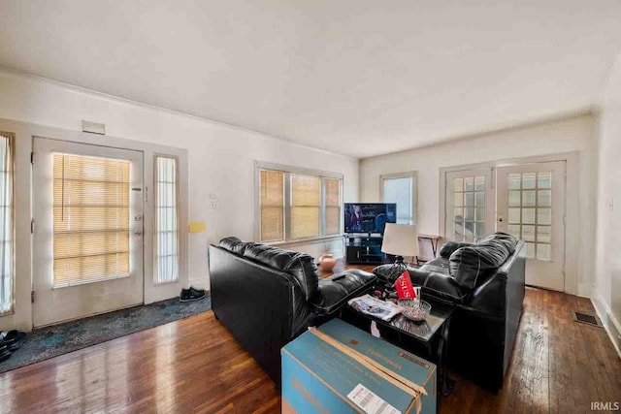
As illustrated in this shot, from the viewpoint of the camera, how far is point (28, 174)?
2.21 meters

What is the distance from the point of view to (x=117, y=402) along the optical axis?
146 centimetres

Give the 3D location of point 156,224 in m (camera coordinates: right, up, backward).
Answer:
(-1.93, -0.22, -2.92)

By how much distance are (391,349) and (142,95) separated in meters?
3.31

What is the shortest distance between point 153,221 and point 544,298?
515 centimetres

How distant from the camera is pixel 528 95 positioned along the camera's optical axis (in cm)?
257

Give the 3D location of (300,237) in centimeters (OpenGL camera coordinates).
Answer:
(-20, -59, -459)

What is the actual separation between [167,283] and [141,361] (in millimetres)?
1291

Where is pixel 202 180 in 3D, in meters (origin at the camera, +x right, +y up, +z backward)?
(-1.53, 0.37, -3.28)

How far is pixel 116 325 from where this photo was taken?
2.36m

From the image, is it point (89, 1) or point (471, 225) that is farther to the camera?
point (471, 225)

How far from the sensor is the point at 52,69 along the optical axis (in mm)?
2086

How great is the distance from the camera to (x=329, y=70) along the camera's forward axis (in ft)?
6.95

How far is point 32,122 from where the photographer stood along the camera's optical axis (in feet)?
7.31

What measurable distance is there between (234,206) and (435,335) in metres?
3.04

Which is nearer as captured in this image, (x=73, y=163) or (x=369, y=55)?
(x=369, y=55)

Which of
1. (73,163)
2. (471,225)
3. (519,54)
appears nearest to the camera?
(519,54)

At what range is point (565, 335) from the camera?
216 cm

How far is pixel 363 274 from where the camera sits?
1.94 m

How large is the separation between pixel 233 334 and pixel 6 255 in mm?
2219

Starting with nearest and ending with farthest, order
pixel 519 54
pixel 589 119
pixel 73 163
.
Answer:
pixel 519 54 < pixel 73 163 < pixel 589 119

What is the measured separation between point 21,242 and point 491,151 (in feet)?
20.0

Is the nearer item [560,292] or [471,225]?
[560,292]
